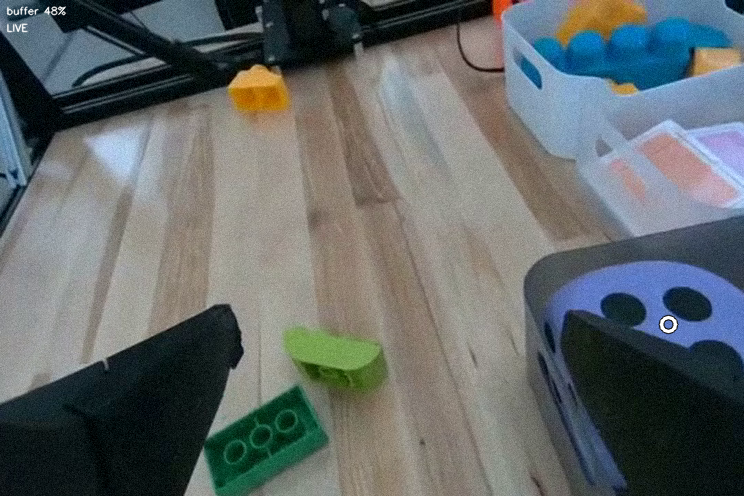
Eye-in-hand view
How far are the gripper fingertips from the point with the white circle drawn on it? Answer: around 14.1 cm
